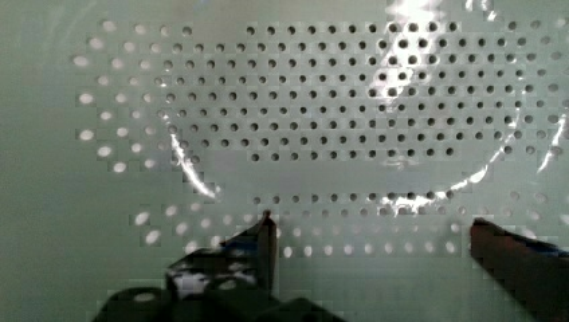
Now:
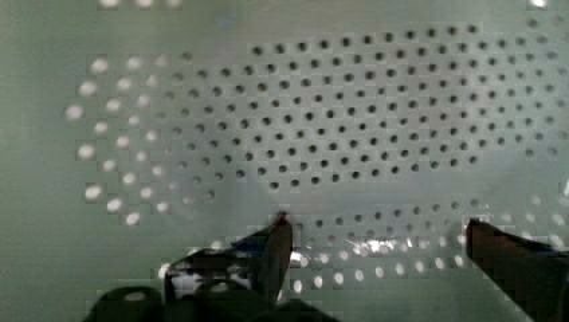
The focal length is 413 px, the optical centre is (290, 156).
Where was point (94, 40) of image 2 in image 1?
out of view
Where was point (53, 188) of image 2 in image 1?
out of view
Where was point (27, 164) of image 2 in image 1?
out of view
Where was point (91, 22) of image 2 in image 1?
out of view
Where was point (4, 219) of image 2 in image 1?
out of view
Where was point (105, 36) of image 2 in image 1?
out of view
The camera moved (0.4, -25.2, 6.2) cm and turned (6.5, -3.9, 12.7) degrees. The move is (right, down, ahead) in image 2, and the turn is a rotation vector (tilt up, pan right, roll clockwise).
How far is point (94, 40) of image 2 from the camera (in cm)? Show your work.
In image 1: out of view, so can't triangulate
Depth ≈ 17.5 cm
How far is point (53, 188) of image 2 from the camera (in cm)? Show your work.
In image 1: out of view, so can't triangulate
Depth ≈ 17.4 cm
